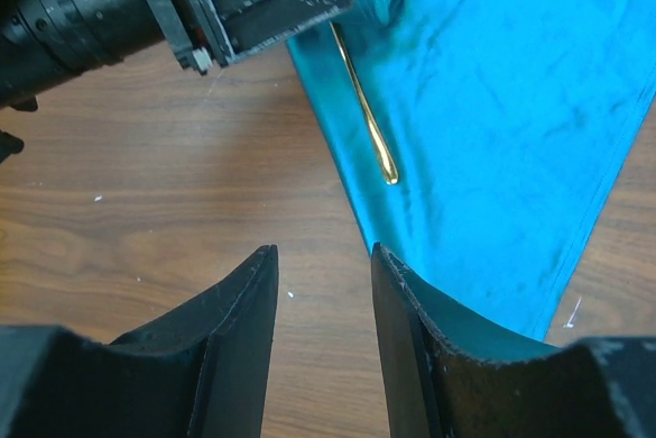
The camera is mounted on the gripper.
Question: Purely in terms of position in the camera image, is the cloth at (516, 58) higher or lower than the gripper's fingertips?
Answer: higher

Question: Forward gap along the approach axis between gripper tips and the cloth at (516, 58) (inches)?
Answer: 8 in

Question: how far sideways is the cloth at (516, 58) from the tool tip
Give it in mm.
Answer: 138 mm right

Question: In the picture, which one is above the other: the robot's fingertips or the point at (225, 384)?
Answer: the robot's fingertips

